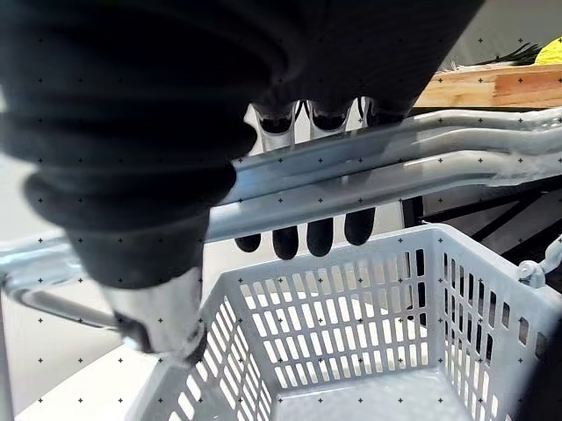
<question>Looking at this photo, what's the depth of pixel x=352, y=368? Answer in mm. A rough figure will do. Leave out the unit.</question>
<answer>335</answer>
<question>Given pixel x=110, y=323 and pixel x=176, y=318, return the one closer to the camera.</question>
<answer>pixel x=176, y=318</answer>
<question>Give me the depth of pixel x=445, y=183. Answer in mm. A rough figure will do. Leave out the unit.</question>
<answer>88</answer>
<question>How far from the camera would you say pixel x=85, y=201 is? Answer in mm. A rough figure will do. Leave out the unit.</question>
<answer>54</answer>
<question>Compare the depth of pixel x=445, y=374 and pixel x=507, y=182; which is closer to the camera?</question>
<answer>pixel x=507, y=182</answer>
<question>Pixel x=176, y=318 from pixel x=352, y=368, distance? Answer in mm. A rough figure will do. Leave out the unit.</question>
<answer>326</answer>
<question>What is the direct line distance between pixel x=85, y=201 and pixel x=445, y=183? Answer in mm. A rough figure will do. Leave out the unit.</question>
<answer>101</answer>
